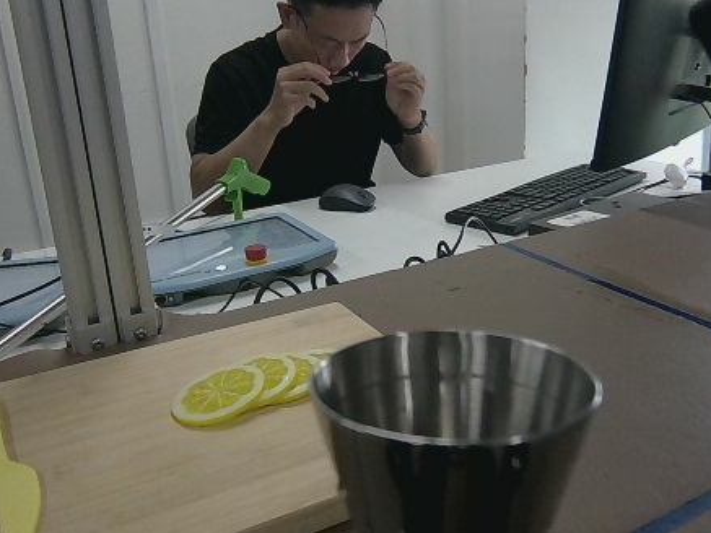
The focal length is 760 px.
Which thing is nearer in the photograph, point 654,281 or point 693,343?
point 693,343

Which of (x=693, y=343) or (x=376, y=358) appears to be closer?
(x=376, y=358)

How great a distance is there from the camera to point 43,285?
0.96m

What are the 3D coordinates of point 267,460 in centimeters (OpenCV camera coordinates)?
(-4.8, 10.6, 41.8)

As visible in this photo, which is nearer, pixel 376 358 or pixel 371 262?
pixel 376 358

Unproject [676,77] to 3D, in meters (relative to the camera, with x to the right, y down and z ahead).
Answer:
(0.446, -0.264, 1.028)

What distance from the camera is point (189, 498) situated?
39.2 cm

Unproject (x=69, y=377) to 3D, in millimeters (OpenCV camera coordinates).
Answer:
(-195, 76, 527)

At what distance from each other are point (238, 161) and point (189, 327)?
2.209 ft

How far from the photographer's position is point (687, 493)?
393mm

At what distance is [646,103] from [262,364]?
27.72 inches

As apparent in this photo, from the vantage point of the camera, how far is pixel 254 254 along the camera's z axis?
100.6cm

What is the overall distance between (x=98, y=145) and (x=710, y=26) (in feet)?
1.62

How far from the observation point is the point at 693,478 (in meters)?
0.40

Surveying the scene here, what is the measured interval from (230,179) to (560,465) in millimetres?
1145

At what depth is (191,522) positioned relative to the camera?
14.70 inches

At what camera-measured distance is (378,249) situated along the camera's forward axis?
3.710 feet

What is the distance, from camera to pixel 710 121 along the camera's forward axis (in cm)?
118.5

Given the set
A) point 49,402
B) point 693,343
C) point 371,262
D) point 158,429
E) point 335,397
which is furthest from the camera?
point 371,262

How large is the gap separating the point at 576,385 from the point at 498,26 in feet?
7.83

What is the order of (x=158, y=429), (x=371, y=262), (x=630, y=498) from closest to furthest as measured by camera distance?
(x=630, y=498) < (x=158, y=429) < (x=371, y=262)

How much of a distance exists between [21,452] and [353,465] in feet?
1.26

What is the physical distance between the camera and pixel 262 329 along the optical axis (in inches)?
23.15
